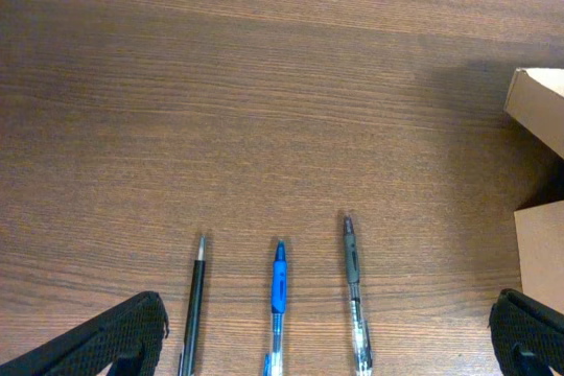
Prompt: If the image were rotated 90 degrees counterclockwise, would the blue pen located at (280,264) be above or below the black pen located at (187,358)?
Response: above

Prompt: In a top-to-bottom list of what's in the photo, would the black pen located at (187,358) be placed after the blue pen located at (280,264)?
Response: yes

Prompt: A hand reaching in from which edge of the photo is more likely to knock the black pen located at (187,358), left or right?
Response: left

